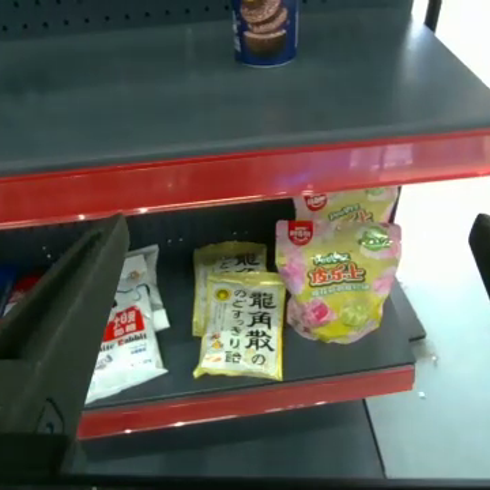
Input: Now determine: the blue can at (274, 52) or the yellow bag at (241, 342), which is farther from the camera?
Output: The yellow bag, it's more distant.
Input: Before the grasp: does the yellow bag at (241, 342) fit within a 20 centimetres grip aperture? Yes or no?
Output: yes
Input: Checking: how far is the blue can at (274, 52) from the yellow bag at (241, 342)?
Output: Straight line: 0.42 metres.
